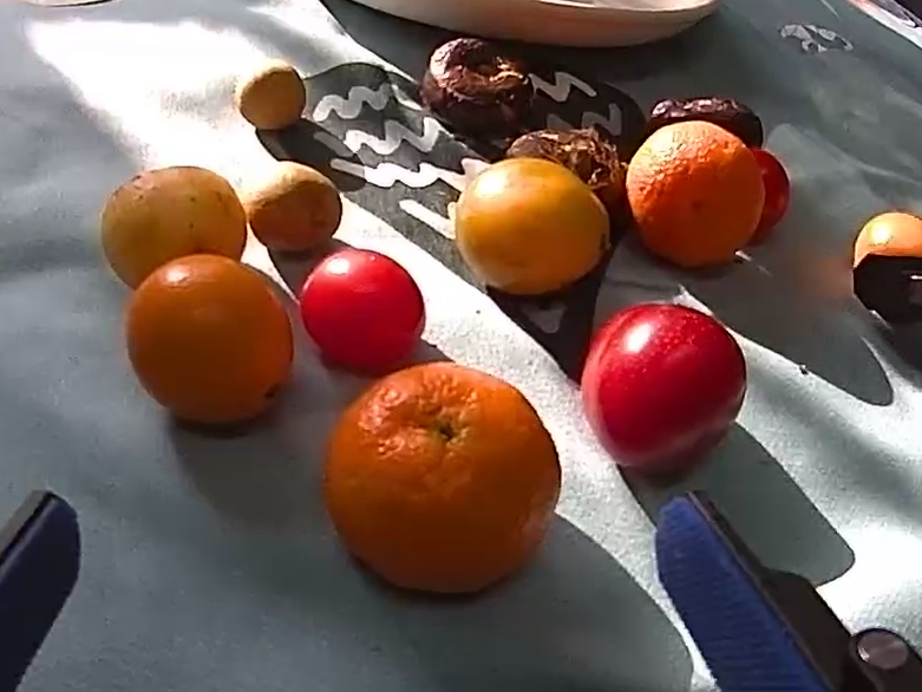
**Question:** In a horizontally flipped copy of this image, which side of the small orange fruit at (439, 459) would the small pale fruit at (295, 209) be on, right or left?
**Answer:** Right

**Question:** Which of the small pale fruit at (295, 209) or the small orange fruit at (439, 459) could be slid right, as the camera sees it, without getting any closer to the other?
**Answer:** The small orange fruit

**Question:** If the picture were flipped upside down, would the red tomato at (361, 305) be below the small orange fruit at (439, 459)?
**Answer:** Yes

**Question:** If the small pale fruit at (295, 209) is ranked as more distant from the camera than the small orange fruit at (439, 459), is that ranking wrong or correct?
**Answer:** Correct

